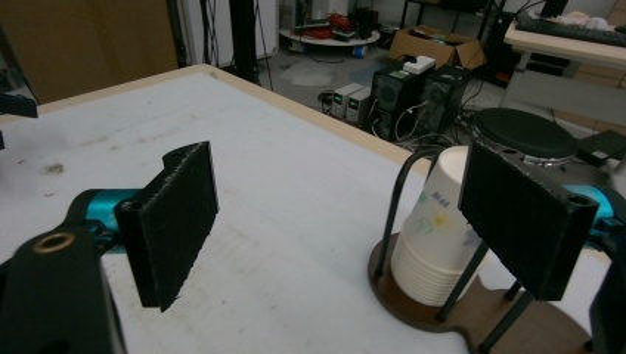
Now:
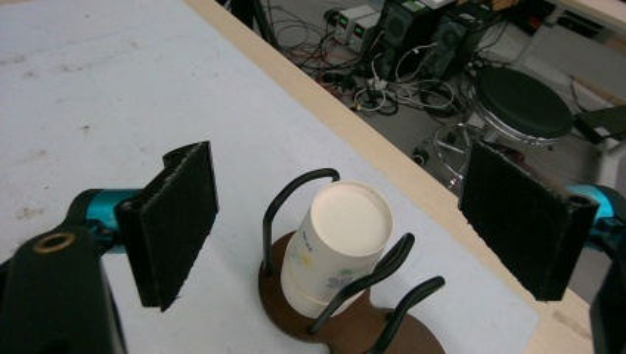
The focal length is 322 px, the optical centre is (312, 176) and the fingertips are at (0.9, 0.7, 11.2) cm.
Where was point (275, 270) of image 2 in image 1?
[385, 270]
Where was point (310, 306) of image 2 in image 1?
[440, 283]
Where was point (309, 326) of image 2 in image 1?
[437, 314]
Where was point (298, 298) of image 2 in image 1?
[424, 281]
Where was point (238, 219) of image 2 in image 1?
[330, 235]
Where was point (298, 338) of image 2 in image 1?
[429, 328]
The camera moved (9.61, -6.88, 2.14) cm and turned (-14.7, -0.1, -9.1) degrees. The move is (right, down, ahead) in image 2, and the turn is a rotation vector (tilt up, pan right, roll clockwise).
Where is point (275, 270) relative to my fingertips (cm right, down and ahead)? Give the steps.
Same point in image 1: (385, 270)
Lens distortion: small
With the camera's turn undone = (385, 270) rotated by (14.7, 0.1, 9.1) degrees = (374, 195)
Shift in x = 374 - 275 = 99 px
Pixels from centre = 374 - 312 = 62 px
Depth = (focal length · move right - pixels from centre · move ahead) / shift = (322 · 9.61 - 62 · 2.14) / 99 = (3094.42 - 132.68) / 99 = 2961.74 / 99 = 29.9 cm
Right of the camera = (x - centre x) · depth / focal length = (275 - 312) · 29.9 / 322 = -3.4 cm
Down from the camera = (y - centre y) · depth / focal length = (270 - 176) · 29.9 / 322 = 8.7 cm
From the fingertips = (right, down, depth) - fingertips = (-3.4, 8.7, 29.9) - (0.9, 0.7, 11.2) = (-4.3, 8.0, 18.7) cm
If I closed now, would that point be between the fingertips? no
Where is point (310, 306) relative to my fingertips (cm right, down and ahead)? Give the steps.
Same point in image 1: (440, 283)
Lens distortion: small
With the camera's turn undone = (440, 283) rotated by (14.7, 0.1, 9.1) degrees = (422, 215)
Shift in x = 422 - 310 = 112 px
Pixels from centre = 422 - 312 = 110 px
Depth = (focal length · move right - pixels from centre · move ahead) / shift = (322 · 9.61 - 110 · 2.14) / 112 = (3094.42 - 235.4) / 112 = 2859.02 / 112 = 25.5 cm
Right of the camera = (x - centre x) · depth / focal length = (310 - 312) · 25.5 / 322 = -0.2 cm
Down from the camera = (y - centre y) · depth / focal length = (306 - 176) · 25.5 / 322 = 10.3 cm
From the fingertips = (right, down, depth) - fingertips = (-0.2, 10.3, 25.5) - (0.9, 0.7, 11.2) = (-1.1, 9.6, 14.3) cm
If I closed now, would that point be between the fingertips? no
